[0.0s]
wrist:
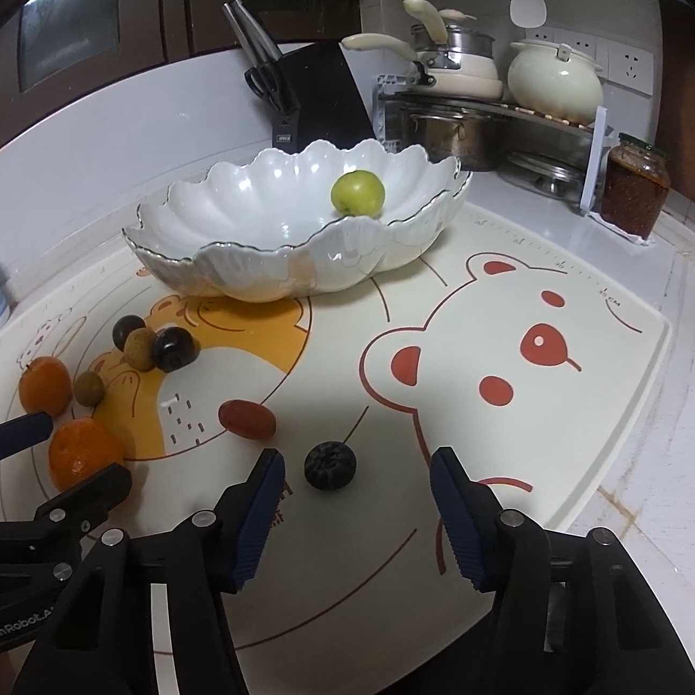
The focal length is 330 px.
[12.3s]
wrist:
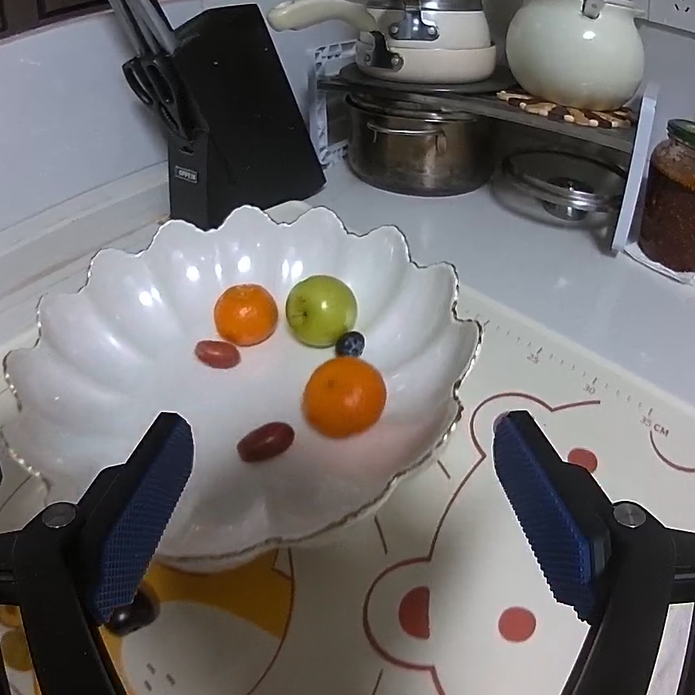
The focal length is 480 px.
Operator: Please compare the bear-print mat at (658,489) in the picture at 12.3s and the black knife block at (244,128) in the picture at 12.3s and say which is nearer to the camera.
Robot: The bear-print mat is in front.
